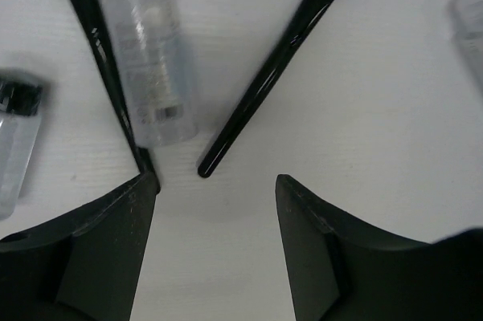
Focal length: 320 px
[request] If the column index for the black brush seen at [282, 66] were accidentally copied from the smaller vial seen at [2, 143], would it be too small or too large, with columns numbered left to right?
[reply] Too small.
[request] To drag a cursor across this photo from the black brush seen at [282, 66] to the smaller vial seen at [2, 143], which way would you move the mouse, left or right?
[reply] Left.
